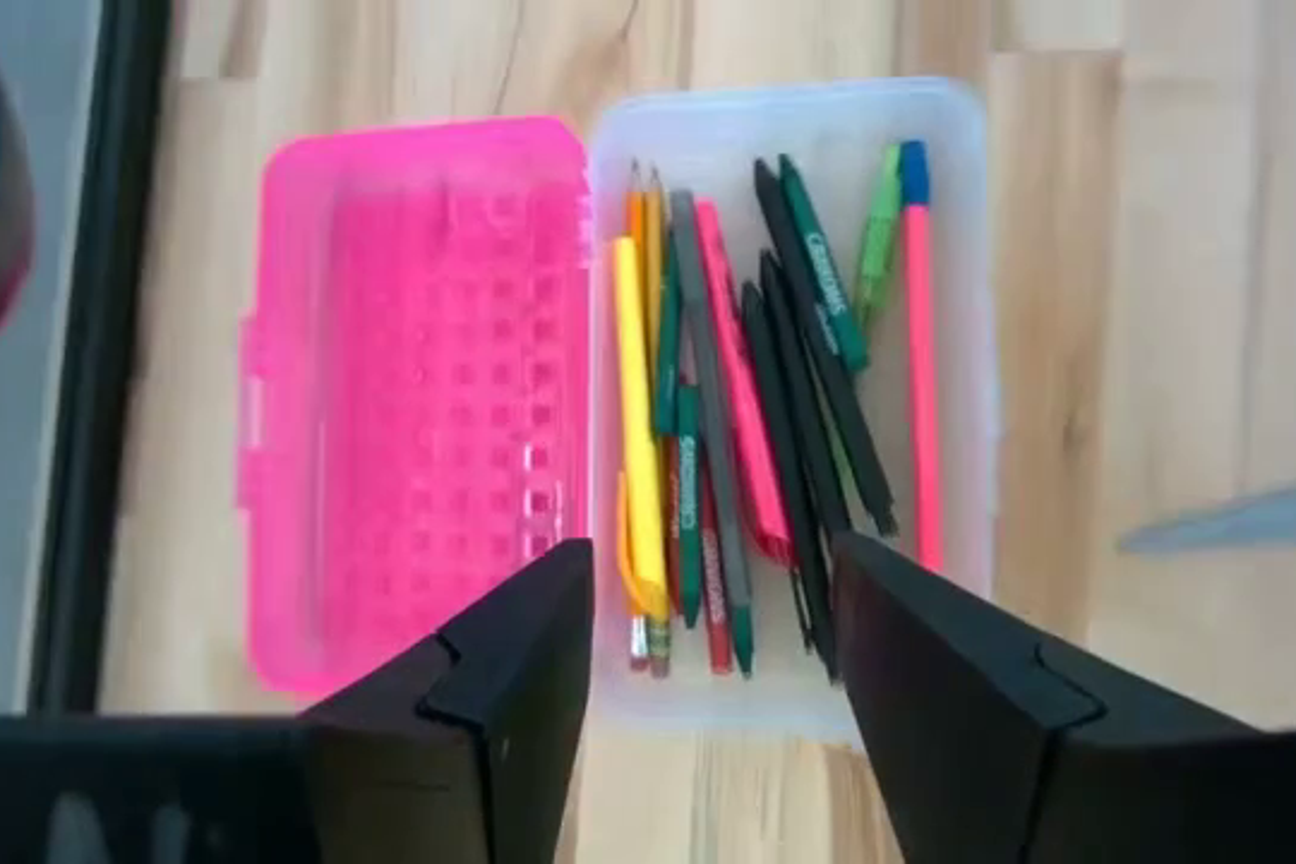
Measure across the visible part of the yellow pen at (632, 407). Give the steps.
True span ~ 13.6 cm
Opposite edges: (620, 238), (647, 612)
Span in pixels = sqrt((647 - 620)**2 + (612 - 238)**2) = 375 px
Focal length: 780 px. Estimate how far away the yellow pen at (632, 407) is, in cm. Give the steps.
Depth = focal length * true span / span in pixels = 780 * 13.6 / 375 = 28.3 cm
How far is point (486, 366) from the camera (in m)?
0.312
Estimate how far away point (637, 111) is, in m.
0.271
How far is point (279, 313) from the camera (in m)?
0.310
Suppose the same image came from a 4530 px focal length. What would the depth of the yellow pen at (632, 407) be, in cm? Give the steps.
Depth = focal length * true span / span in pixels = 4530 * 13.6 / 375 = 164.3 cm
